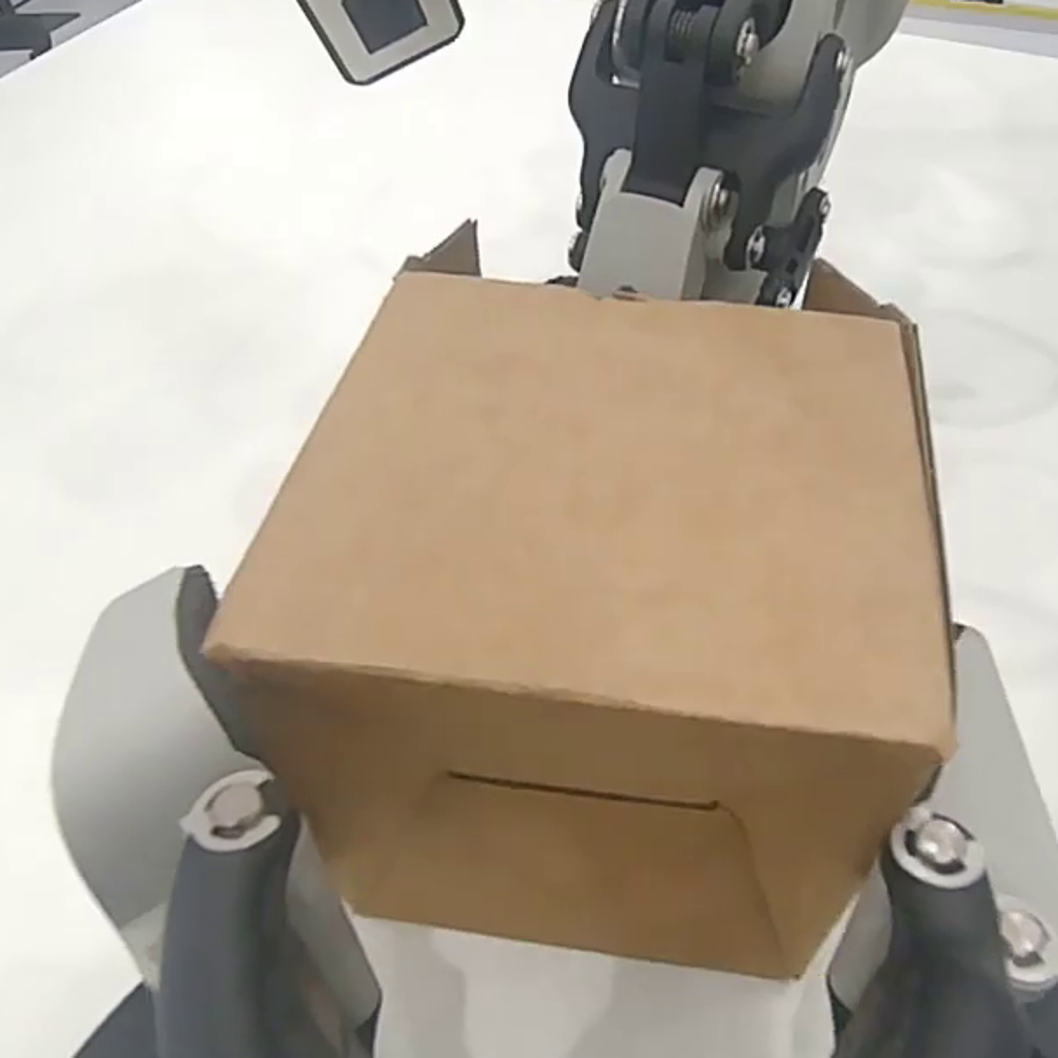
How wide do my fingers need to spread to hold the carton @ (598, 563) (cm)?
8.3 cm
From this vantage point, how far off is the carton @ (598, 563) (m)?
0.100 m
